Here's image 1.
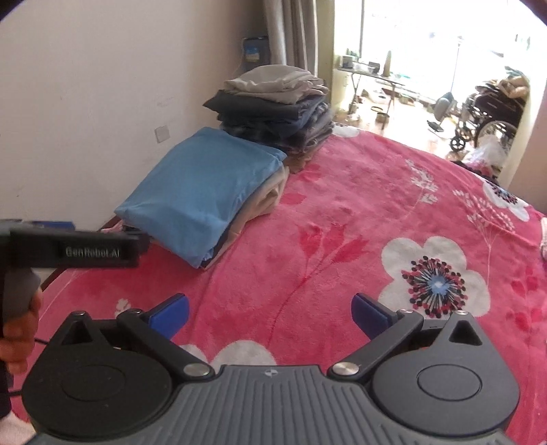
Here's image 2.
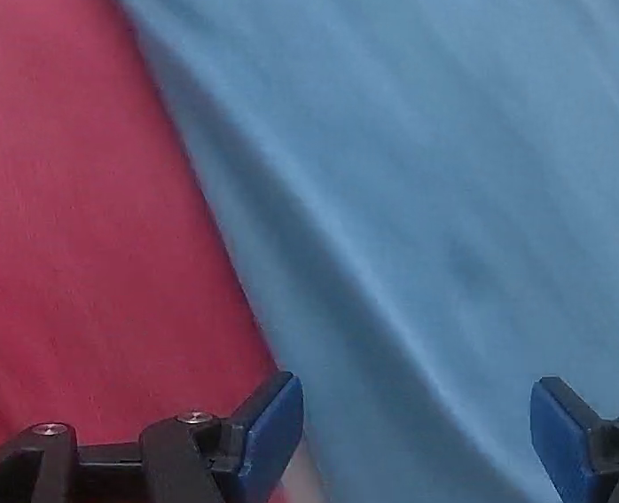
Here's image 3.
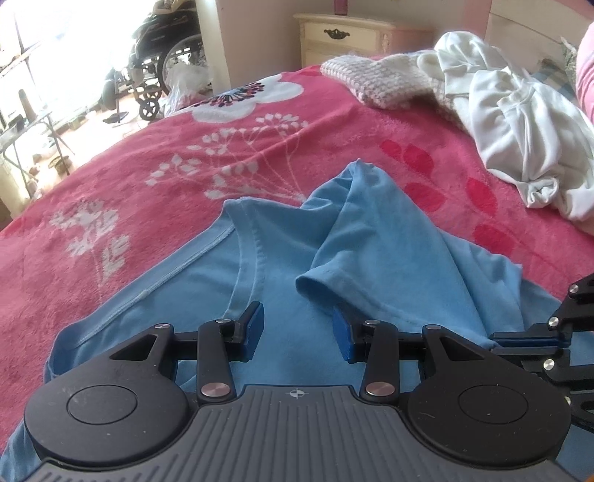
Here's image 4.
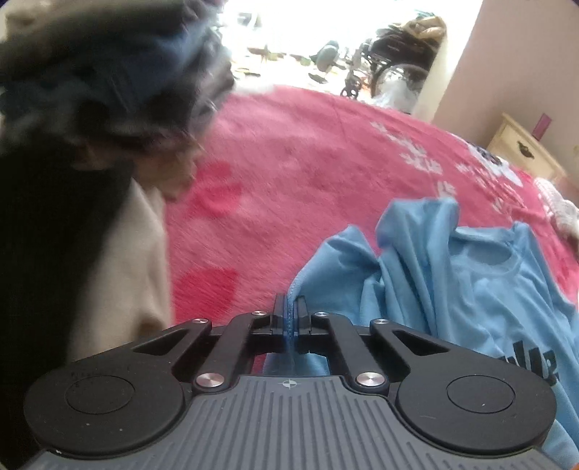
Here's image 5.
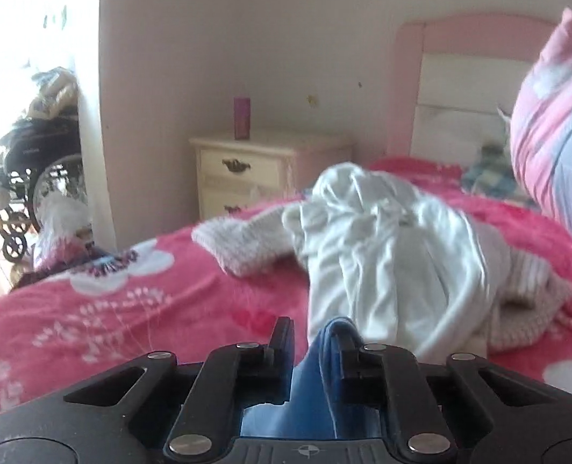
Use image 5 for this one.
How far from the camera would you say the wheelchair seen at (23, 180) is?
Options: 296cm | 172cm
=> 172cm
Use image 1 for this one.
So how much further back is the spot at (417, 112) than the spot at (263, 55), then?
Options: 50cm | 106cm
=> 106cm
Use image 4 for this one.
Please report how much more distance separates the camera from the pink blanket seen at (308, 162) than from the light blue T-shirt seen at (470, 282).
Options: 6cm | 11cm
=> 6cm
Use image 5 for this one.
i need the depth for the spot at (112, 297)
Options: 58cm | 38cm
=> 58cm
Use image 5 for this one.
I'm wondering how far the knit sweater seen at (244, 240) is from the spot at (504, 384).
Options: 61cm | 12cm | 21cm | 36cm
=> 61cm
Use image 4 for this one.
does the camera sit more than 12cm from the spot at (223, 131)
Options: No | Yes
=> Yes
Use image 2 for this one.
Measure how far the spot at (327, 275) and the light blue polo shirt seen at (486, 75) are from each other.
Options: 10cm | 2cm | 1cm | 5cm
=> 10cm
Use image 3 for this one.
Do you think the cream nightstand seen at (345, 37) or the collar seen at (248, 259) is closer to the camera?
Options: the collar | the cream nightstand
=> the collar
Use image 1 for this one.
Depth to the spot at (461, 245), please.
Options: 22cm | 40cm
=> 40cm
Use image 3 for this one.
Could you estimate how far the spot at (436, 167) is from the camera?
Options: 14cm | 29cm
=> 29cm
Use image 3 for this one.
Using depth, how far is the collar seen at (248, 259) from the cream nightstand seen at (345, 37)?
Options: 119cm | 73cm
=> 119cm
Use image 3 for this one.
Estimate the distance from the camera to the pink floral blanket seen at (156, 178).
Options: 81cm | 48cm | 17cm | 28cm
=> 28cm
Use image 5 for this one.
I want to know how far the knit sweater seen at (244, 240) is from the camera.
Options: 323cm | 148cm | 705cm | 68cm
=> 68cm
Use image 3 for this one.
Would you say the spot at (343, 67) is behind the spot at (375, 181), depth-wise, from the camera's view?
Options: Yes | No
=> Yes
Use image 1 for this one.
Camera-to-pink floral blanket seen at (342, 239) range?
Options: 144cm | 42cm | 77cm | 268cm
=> 42cm
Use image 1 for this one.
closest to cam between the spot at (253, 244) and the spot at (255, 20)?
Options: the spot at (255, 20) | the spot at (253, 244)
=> the spot at (253, 244)
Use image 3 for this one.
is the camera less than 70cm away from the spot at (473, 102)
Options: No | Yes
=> Yes
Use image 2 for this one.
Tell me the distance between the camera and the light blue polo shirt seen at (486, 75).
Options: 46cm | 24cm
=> 24cm
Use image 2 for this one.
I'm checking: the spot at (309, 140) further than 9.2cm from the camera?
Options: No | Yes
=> Yes
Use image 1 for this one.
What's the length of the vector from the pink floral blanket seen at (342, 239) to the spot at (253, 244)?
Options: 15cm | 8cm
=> 15cm
